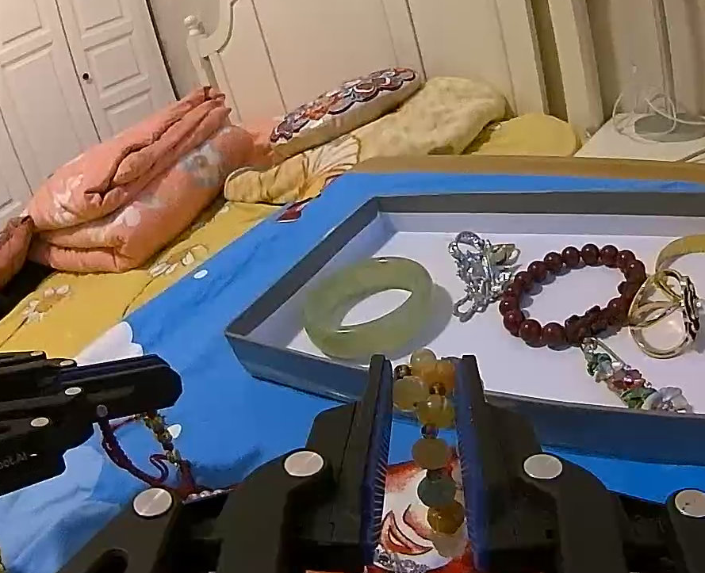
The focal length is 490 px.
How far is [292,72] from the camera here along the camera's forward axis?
4.916 ft

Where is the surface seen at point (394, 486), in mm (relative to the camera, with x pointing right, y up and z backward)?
(15, -82, -189)

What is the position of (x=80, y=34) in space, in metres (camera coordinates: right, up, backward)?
(-1.297, 1.102, -1.773)

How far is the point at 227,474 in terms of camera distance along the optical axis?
0.224 m

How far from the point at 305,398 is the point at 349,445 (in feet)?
0.571

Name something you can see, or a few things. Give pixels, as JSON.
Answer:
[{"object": "yellow bead bracelet", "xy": [430, 427]}]

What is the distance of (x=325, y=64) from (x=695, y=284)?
1376 mm

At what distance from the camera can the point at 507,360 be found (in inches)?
8.86

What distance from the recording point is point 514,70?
99.0cm

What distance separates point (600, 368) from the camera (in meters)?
0.190

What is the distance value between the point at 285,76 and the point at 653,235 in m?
1.502

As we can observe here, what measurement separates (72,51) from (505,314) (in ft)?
7.611

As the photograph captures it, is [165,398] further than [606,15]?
No

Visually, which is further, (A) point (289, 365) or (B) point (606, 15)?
(B) point (606, 15)

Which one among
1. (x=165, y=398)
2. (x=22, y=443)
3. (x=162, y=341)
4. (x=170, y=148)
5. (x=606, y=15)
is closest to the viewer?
(x=22, y=443)

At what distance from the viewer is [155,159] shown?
108.7 cm

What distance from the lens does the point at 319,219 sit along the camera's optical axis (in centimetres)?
44.5

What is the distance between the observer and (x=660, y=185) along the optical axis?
29.0 cm
